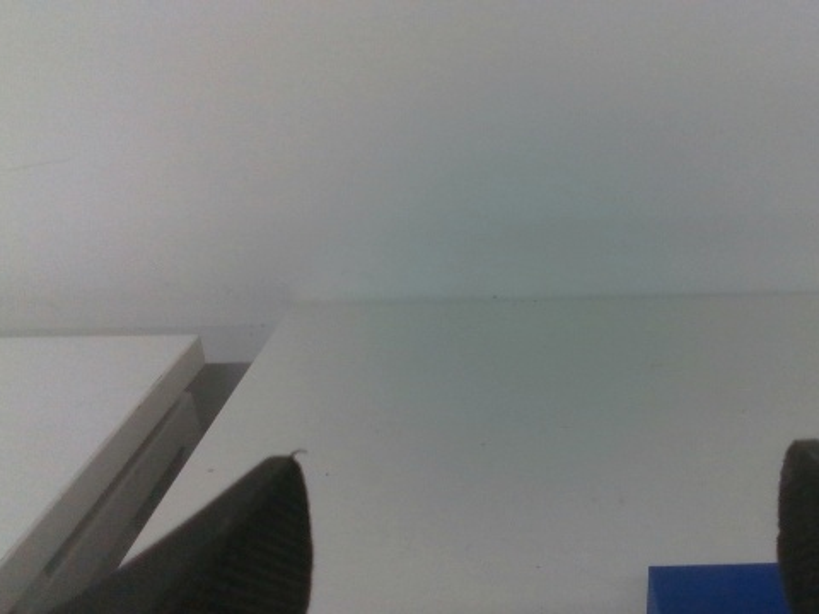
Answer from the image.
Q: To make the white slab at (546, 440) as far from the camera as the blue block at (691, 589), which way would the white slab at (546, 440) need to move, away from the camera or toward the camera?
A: toward the camera
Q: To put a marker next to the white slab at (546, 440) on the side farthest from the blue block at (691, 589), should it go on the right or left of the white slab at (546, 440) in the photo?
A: left
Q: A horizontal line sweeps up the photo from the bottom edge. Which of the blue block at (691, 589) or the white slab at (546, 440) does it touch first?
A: the blue block
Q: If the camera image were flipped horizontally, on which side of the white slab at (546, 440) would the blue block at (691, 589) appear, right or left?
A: left
